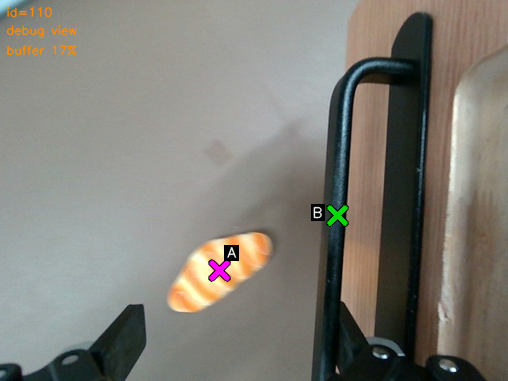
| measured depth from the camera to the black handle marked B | 12.6cm |
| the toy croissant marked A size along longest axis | 14.8cm |
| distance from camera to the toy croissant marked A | 37.8cm |
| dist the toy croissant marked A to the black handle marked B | 27.7cm |
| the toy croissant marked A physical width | 6.7cm |
